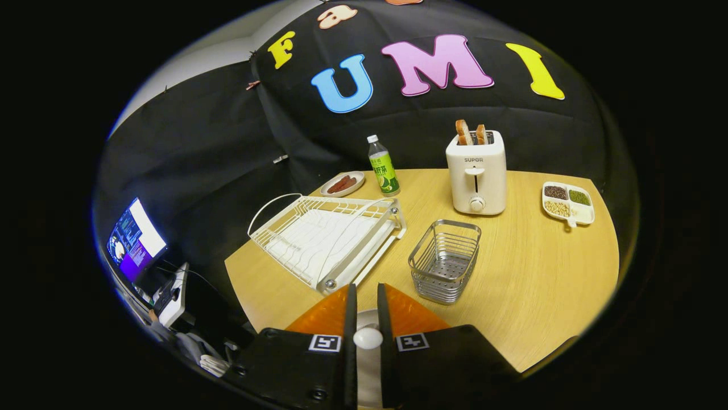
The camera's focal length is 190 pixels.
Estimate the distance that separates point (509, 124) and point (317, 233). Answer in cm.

It's about 71.9 cm.

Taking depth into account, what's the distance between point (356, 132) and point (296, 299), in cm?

Straight line: 75.1 cm.

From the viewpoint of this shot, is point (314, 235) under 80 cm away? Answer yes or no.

Yes

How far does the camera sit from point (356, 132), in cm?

Point (356, 132) sits about 75.5 cm away.

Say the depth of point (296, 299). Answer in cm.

That's 32.0 cm.

